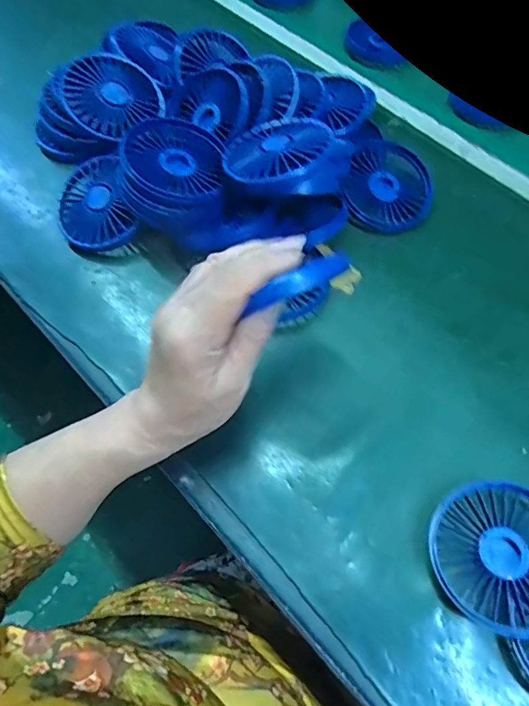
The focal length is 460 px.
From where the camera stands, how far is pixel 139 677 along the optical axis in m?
0.220

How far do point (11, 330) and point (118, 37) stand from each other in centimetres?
89.0

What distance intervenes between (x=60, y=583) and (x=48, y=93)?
0.866 meters

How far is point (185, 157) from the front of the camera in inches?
15.40

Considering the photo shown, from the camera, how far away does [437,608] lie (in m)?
0.274

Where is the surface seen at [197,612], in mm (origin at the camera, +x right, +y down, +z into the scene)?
(-59, 228, 396)

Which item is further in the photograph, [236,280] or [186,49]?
[186,49]

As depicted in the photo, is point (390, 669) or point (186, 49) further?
point (186, 49)

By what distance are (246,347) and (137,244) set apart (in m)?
0.209

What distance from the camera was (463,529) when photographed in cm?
28.4

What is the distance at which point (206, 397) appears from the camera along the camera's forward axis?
25.6 cm

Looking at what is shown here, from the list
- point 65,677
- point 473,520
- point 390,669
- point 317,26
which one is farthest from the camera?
point 317,26

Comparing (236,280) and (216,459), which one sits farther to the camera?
(216,459)

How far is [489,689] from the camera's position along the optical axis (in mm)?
255

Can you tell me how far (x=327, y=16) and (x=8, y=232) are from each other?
0.493m

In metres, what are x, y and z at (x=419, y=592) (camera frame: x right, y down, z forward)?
(0.097, 0.150, 0.278)

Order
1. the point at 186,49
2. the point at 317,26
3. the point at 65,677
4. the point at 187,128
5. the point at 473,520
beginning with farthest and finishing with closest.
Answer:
the point at 317,26 > the point at 186,49 > the point at 187,128 > the point at 473,520 > the point at 65,677

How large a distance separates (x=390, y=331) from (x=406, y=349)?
1.9cm

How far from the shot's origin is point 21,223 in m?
0.430

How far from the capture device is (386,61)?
1.832ft

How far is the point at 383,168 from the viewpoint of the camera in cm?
43.1

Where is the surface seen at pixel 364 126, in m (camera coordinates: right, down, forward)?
(0.096, -0.215, 0.446)

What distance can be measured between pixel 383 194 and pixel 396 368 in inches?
6.81
